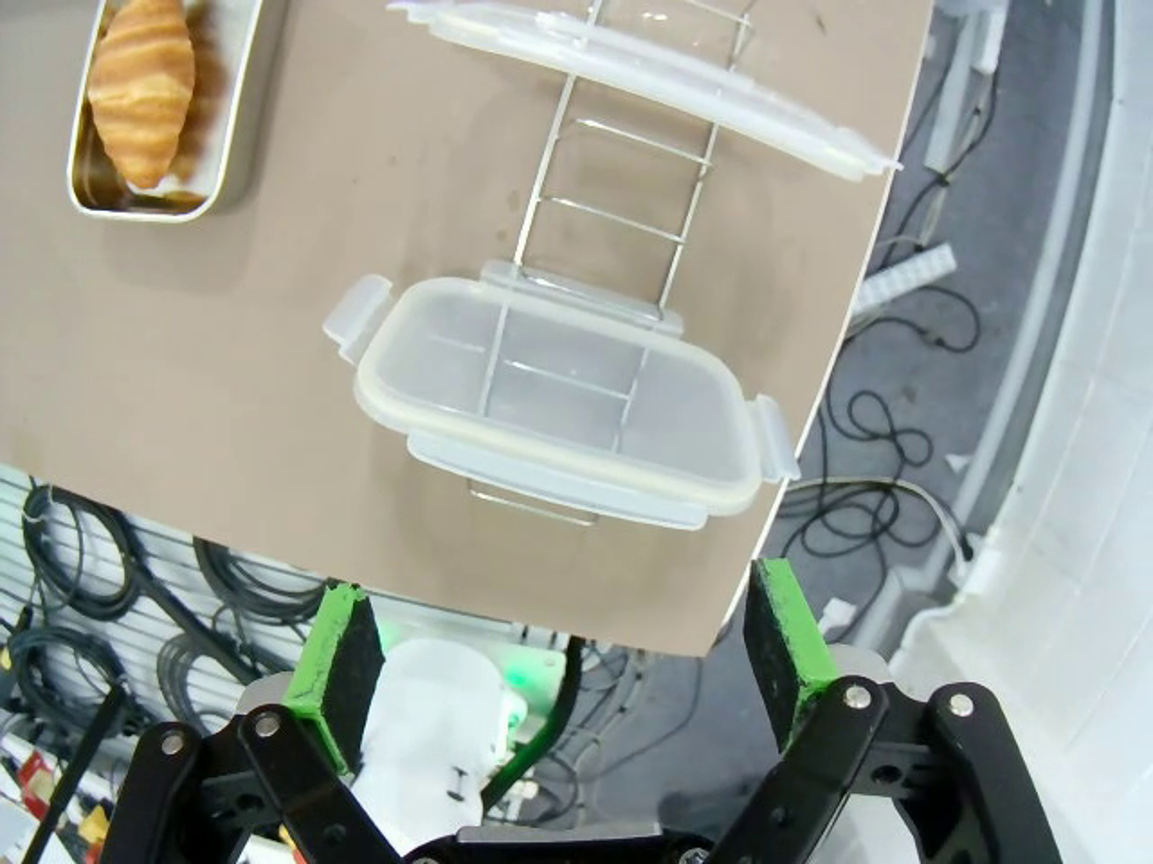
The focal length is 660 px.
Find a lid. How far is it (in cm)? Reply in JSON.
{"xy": [550, 400], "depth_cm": 28.4}
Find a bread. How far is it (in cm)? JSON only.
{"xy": [141, 80], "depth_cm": 28.2}
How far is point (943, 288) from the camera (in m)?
1.259
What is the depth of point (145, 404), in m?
0.409
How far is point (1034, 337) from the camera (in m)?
1.279
